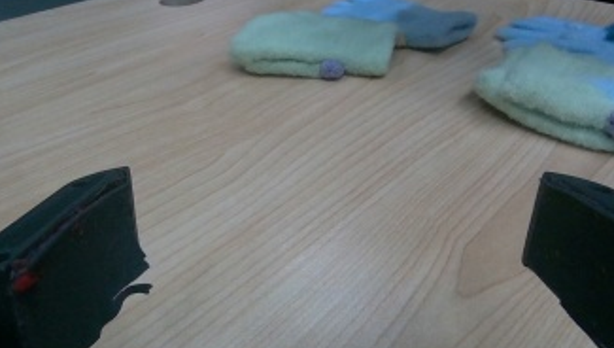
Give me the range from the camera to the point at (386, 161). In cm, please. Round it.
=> I'd estimate 21 centimetres.
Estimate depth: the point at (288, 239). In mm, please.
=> The camera is 169 millimetres from the point at (288, 239).
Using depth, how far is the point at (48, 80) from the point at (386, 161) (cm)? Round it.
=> roughly 25 centimetres
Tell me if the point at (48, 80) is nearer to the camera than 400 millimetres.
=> yes
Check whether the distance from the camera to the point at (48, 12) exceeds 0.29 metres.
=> yes
